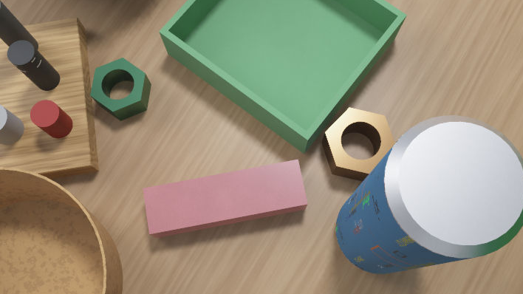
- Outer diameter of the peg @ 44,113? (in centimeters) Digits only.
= 1.7
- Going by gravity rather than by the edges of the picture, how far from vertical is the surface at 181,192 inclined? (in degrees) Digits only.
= 90
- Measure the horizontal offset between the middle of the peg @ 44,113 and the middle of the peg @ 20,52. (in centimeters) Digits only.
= 3.2
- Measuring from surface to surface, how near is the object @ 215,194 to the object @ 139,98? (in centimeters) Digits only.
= 5.4
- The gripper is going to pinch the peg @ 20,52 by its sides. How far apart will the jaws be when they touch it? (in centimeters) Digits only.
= 1.5
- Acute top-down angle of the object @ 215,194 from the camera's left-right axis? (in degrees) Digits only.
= 11
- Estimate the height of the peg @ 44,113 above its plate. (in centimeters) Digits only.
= 2.1
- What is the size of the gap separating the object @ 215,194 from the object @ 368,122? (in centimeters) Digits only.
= 2.0
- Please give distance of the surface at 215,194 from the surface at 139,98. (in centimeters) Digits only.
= 7.9
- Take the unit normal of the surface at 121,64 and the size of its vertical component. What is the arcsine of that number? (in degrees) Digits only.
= 90
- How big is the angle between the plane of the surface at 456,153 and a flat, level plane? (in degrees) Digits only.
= 0
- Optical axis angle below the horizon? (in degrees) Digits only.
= 73
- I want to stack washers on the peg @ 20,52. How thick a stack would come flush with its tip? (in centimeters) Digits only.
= 3.5
